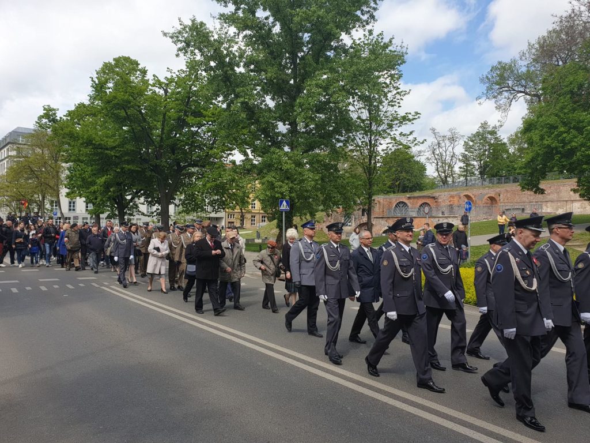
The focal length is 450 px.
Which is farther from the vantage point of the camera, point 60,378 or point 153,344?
point 153,344

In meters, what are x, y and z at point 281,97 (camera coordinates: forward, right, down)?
(24.00, -0.73, -6.65)

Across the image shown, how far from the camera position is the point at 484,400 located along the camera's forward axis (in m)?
4.87

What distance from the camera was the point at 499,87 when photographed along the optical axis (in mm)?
41781

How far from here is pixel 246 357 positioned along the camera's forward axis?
252 inches

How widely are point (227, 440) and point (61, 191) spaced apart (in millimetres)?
71696

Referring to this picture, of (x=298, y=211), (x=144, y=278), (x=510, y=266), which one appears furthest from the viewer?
(x=298, y=211)

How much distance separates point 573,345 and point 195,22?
22.6 meters

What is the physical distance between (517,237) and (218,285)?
8920 millimetres

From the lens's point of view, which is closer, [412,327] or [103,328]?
[412,327]

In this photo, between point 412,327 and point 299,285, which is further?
point 299,285

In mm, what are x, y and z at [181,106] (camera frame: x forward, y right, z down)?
(28188, -7157, -7267)

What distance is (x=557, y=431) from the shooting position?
13.5 feet

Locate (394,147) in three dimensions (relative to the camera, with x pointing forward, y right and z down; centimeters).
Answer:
(3016, 672, -497)

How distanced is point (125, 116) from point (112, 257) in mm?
12478

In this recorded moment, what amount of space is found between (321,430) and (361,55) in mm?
22109

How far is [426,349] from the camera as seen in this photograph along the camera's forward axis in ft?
17.2

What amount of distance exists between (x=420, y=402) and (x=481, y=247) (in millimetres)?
20471

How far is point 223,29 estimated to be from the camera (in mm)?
23297

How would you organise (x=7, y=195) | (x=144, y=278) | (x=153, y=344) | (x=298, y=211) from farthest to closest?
(x=7, y=195) → (x=298, y=211) → (x=144, y=278) → (x=153, y=344)

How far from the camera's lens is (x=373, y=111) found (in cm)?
2906

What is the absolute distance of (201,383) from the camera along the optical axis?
5.30 meters

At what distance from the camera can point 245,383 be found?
17.4 feet
